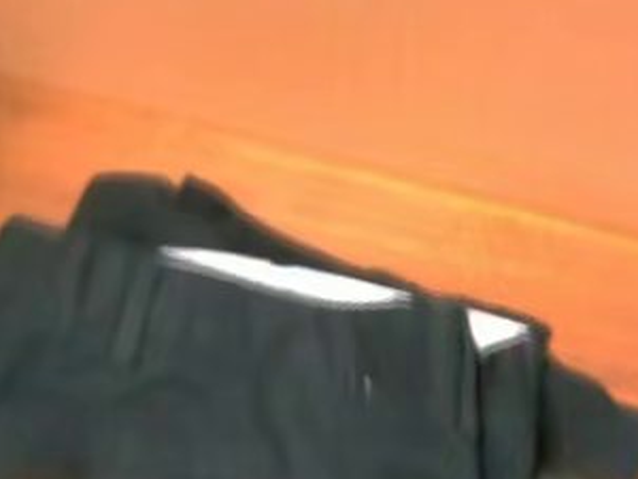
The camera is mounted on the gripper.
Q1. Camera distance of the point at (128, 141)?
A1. The estimated depth of the point at (128, 141) from the camera is 43.5cm.

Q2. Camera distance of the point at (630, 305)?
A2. The estimated depth of the point at (630, 305) from the camera is 37.5cm.

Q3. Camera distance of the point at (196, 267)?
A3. The estimated depth of the point at (196, 267) from the camera is 32.5cm.

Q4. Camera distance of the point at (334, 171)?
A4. The estimated depth of the point at (334, 171) from the camera is 42.6cm.

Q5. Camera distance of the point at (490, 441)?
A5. The estimated depth of the point at (490, 441) from the camera is 28.9cm.

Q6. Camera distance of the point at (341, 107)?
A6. The estimated depth of the point at (341, 107) from the camera is 39.1cm.

